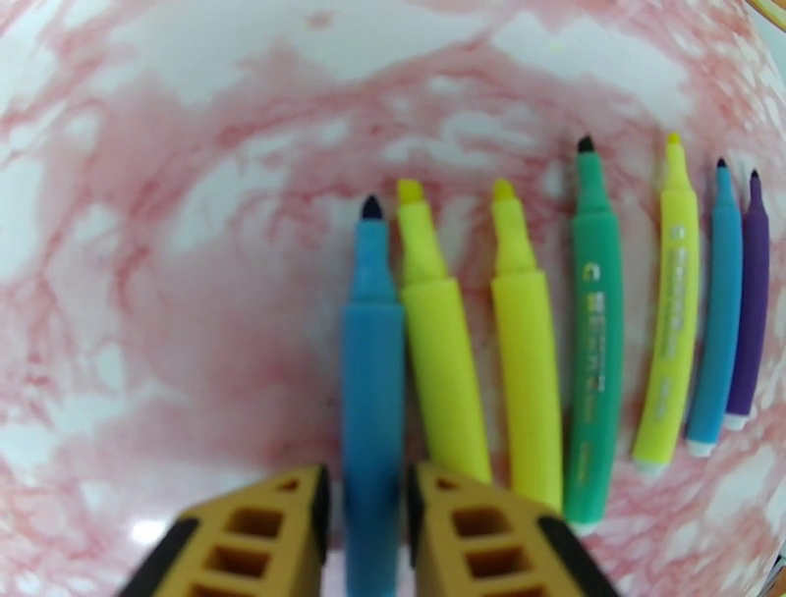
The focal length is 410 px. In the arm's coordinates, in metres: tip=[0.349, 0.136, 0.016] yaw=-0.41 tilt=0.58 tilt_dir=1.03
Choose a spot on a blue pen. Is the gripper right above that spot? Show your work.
Blue pen: pixel (371, 324)
Going straight down, the gripper lands at: (380, 488)
Gap right in the image ≈ -0.002 m
Gap up in the image ≈ 0.040 m
Image right, in the arm's axes = (cos(yaw), sin(yaw)) = (cos(-0.41), sin(-0.41)) = (0.917, -0.399)
Image up, in the arm's axes = (-sin(yaw), cos(yaw)) = (0.399, 0.917)
Move = gap right · image right + gap up · image up = -0.002 · (0.917, -0.399) + 0.040 · (0.399, 0.917) = (0.014, 0.037) m
Target = tip + move = (0.349, 0.136) + (0.014, 0.037) = (0.363, 0.173) m
Distance to move = √(0.014² + 0.037²) = 0.040 m
Lined up (within 0.02 m)? 0.040 ≥ 0.02, so no
